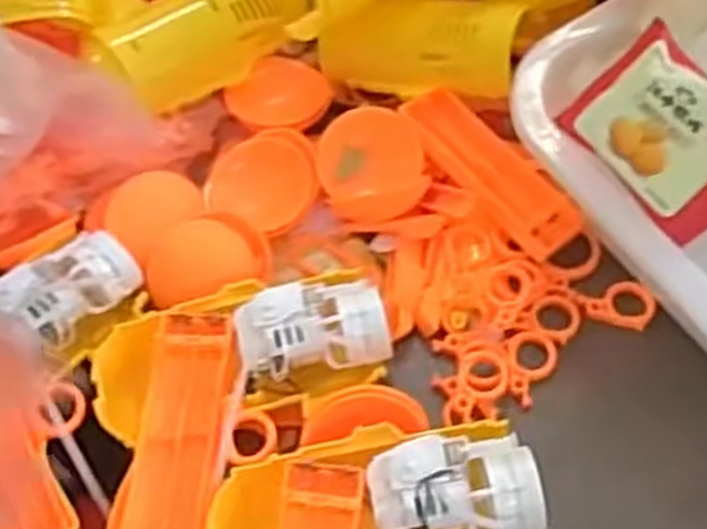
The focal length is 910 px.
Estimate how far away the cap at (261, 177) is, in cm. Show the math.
Endpoints: (203, 185), (319, 184)
True size ~ 6.1 cm
Size in pixels = sqrt((319 - 203)**2 + (185 - 184)**2) = 116 px
Distance = focal length * true size / size in pixels = 910 * 6.1 / 116 = 47.9 cm
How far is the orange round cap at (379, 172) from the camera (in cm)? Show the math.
Endpoints: (372, 106), (372, 224)
True size ~ 6.2 cm
Size in pixels = 224 - 106 = 118 px
Distance = focal length * true size / size in pixels = 910 * 6.2 / 118 = 47.8 cm
